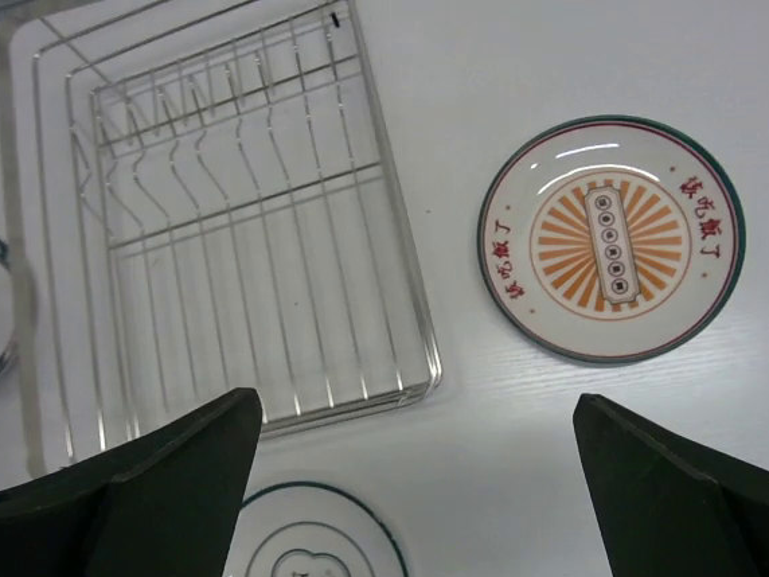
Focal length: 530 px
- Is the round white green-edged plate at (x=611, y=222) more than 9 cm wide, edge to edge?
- Yes
